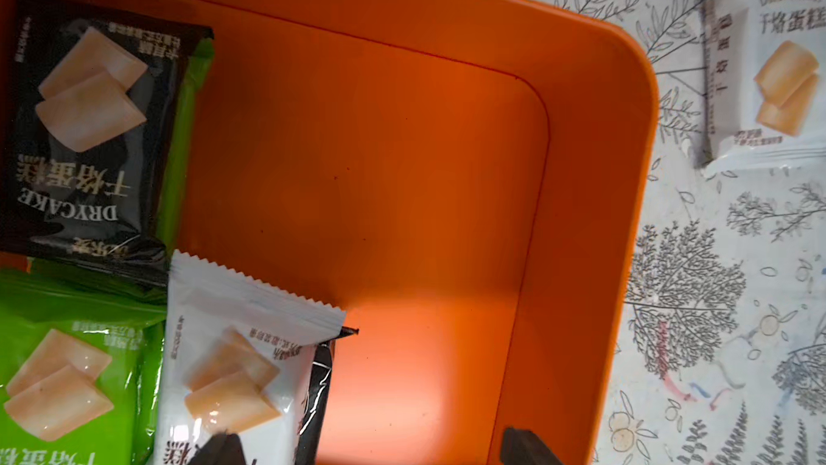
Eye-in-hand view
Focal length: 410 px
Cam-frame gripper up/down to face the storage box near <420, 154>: up
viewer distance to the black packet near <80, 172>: 11.9 centimetres
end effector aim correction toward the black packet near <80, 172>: 8.3 centimetres left / 4.5 centimetres up
